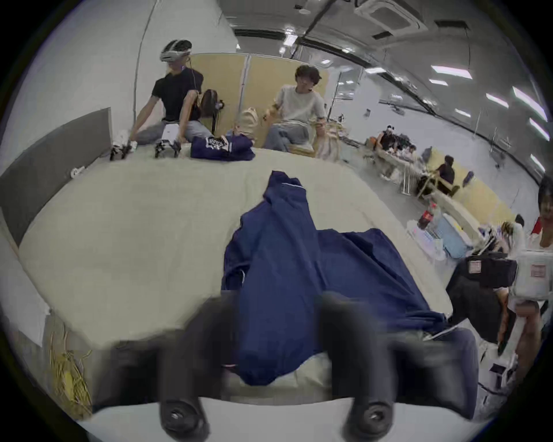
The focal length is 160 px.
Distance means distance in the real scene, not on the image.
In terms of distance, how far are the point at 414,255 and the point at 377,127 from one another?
28.118ft

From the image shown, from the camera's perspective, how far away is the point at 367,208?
67.7 cm

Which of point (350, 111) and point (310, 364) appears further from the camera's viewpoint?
point (350, 111)

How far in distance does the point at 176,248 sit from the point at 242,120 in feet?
5.773

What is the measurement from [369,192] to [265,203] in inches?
26.56

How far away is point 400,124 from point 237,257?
388.23 inches

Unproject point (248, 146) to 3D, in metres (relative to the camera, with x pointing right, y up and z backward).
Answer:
(-0.155, 0.417, -0.834)

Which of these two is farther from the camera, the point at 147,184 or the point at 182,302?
the point at 147,184

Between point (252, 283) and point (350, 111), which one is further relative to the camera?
point (350, 111)

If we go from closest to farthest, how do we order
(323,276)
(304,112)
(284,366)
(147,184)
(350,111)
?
(284,366) < (323,276) < (147,184) < (304,112) < (350,111)

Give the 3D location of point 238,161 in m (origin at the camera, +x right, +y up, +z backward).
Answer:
(-0.197, 0.316, -0.800)

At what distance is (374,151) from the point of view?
12.505 ft

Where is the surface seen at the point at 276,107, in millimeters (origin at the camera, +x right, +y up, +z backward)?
(4, 1187, -1433)

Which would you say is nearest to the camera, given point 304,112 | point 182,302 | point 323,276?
point 182,302

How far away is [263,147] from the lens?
1.319 metres

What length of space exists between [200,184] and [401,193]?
3.444 metres

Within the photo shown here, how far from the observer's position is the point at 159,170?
60.9 centimetres

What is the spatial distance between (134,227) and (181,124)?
2.678ft

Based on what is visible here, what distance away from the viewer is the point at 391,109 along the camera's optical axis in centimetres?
543.8

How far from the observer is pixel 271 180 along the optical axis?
1.997 feet

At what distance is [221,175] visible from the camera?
0.648 meters

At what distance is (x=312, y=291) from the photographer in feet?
0.960

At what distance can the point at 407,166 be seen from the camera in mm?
2619
